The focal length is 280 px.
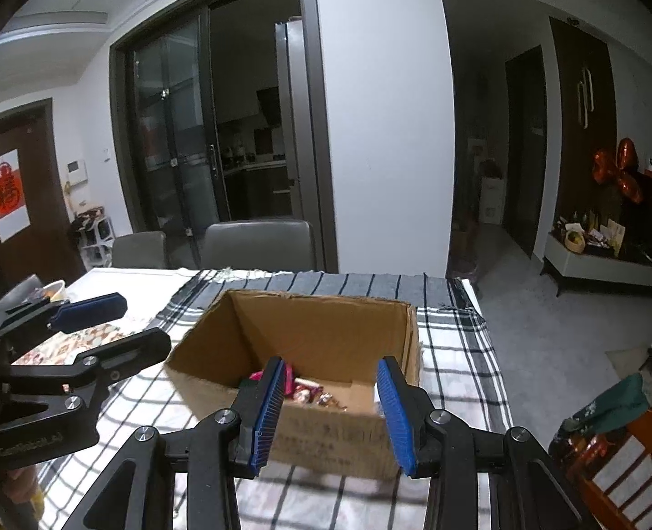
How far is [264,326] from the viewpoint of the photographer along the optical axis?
1.165 ft

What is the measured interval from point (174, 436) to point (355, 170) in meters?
1.336

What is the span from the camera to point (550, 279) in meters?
1.830

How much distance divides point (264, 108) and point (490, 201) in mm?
3057

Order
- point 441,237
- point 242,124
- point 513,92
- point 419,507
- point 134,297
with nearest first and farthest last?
point 419,507
point 134,297
point 441,237
point 513,92
point 242,124

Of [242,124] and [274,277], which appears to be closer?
[274,277]

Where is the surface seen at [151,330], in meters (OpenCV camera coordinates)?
(-0.086, 0.030, 0.116)

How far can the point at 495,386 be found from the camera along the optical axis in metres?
0.326

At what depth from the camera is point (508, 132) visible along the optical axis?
2511 mm

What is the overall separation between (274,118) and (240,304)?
3.568m

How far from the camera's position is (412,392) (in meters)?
0.088

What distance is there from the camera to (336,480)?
244 millimetres

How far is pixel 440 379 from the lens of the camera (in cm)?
35.9

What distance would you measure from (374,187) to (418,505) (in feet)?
4.188

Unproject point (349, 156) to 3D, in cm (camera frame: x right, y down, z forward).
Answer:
(10.7, -51.9, 126.3)

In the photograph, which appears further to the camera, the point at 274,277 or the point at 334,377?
the point at 274,277

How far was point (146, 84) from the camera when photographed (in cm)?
134.7

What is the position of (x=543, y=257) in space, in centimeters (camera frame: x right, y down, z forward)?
(189.6, -11.1, 191.9)

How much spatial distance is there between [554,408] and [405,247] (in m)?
1.157

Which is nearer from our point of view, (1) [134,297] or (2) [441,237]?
(1) [134,297]

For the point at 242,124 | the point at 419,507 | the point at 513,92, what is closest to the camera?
the point at 419,507

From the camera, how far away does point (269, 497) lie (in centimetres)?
22.7

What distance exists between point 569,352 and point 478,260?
3.972ft
